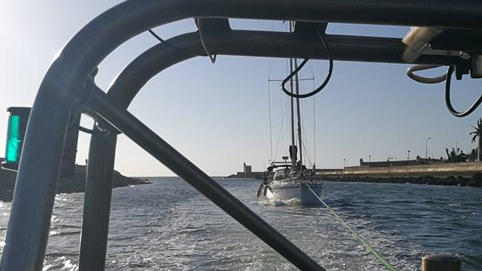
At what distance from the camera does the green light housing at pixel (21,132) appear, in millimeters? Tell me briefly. The green light housing at pixel (21,132) is at a depth of 1714 millimeters.
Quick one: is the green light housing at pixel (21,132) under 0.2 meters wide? yes
